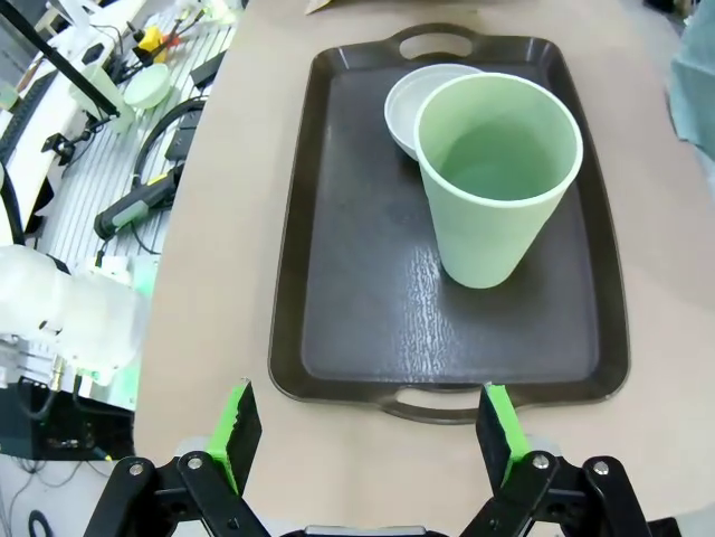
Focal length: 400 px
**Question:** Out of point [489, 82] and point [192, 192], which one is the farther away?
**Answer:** point [192, 192]

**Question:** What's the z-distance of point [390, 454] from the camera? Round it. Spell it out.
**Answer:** twelve inches

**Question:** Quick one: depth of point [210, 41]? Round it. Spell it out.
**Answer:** thirty inches

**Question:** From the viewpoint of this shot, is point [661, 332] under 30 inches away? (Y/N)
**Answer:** Y

